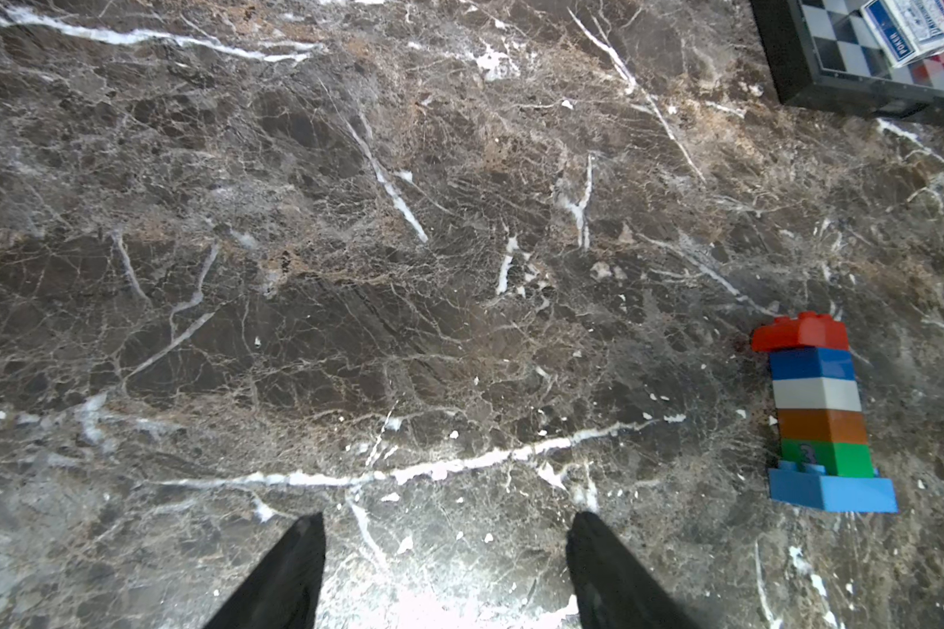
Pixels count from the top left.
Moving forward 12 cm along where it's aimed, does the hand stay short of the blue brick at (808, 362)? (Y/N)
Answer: Y
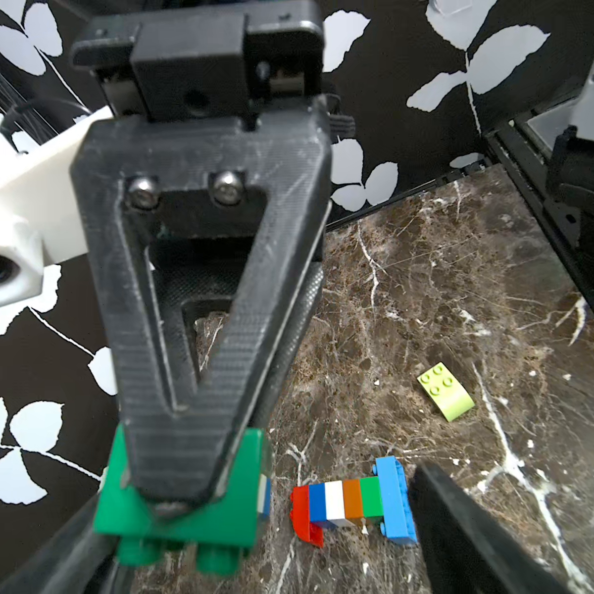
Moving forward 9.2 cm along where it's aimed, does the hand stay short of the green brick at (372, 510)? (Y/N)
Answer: Y
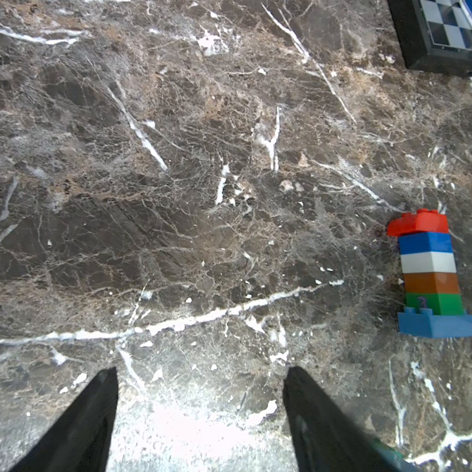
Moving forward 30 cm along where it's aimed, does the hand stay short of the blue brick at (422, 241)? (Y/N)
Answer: N
